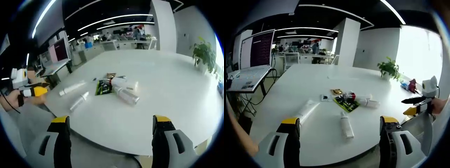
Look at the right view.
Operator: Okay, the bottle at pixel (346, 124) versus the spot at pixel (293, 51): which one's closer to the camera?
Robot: In the comparison between the bottle at pixel (346, 124) and the spot at pixel (293, 51), the closer to the camera is the bottle at pixel (346, 124).
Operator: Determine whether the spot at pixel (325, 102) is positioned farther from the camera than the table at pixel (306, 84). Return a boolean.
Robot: False
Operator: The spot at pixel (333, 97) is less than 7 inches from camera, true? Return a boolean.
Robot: False
